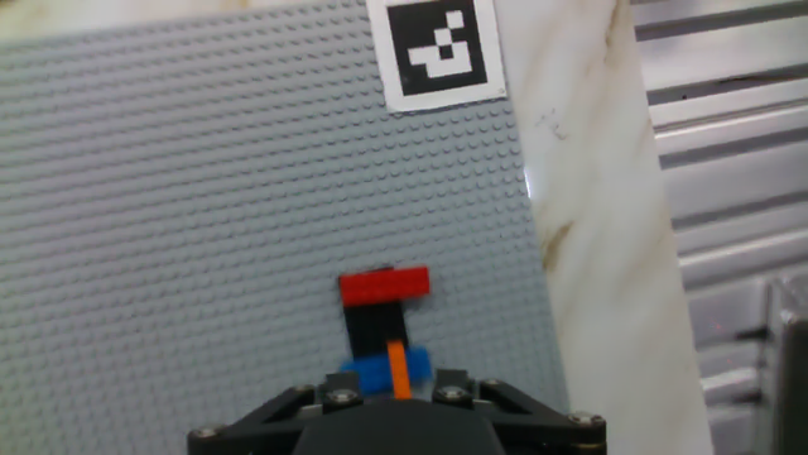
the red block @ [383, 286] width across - 0.7 in.
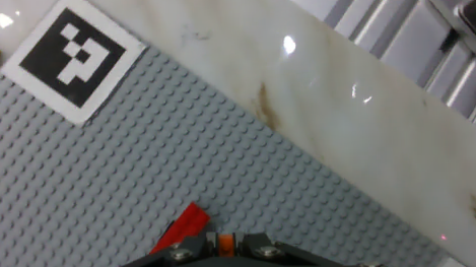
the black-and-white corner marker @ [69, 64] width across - 2.6 in.
